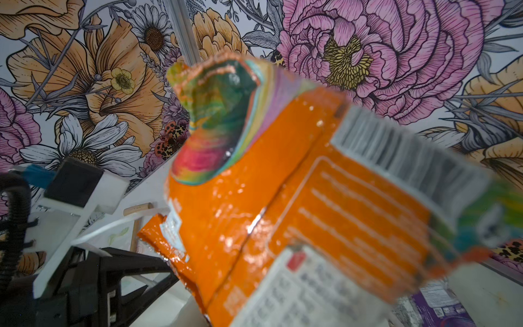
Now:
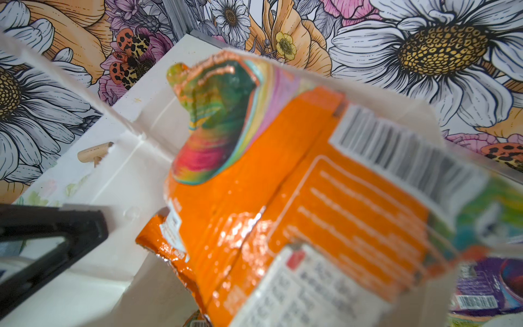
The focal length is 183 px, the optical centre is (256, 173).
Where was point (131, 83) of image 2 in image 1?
[167, 155]
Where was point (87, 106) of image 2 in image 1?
[133, 172]
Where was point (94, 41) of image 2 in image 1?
[150, 131]
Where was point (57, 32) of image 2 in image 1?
[129, 128]
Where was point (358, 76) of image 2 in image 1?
hidden
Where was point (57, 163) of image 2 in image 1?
[104, 216]
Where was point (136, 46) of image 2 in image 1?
[176, 131]
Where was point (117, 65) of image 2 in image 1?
[161, 144]
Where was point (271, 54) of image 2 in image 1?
hidden
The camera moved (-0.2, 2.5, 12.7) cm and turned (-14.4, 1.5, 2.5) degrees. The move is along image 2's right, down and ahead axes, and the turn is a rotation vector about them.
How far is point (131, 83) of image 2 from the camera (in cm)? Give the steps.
Same point in image 1: (167, 155)
Lens distortion: small, but non-square pixels can throw off triangulation
Depth ≈ 54.8 cm
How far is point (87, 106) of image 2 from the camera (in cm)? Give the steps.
Same point in image 1: (133, 172)
Lens distortion: small
With the camera's turn undone = (133, 172) rotated by (14.4, -1.5, -2.5) degrees = (121, 130)
Shift in x = 121 − 87 = 34 px
Pixels from centre = 121 − 256 = -135 px
Depth = (focal length × move right − pixels from centre × move ahead) / shift = (183 × (-0.2) − (-135) × 12.7) / 34 = (-36.6 − (-1714.5)) / 34 = 1677.9 / 34 = 49.4 cm
